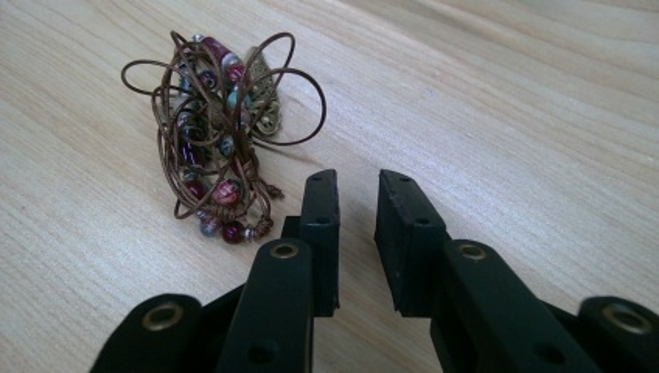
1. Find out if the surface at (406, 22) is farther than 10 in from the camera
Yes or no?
no
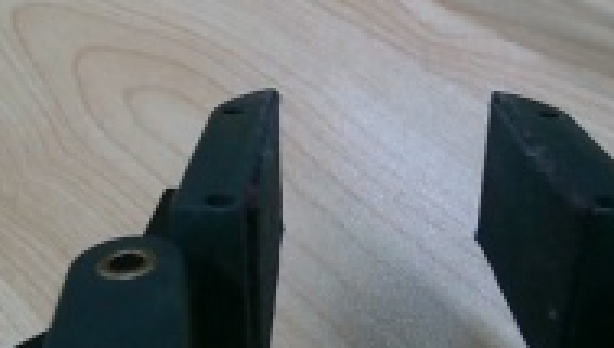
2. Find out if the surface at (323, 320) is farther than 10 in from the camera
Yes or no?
no
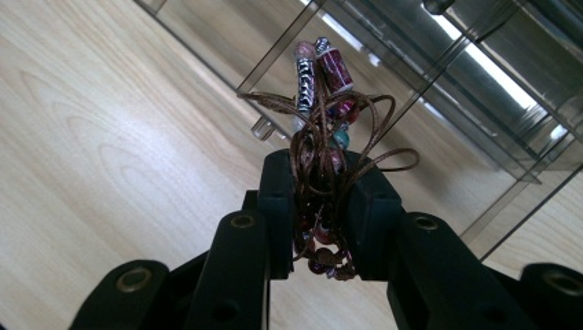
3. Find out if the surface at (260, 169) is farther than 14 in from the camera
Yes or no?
no
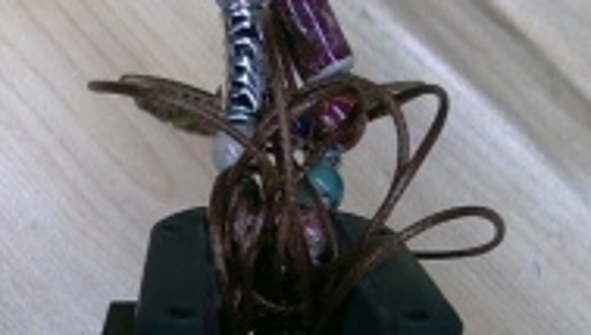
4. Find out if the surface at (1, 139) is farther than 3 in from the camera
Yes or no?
yes
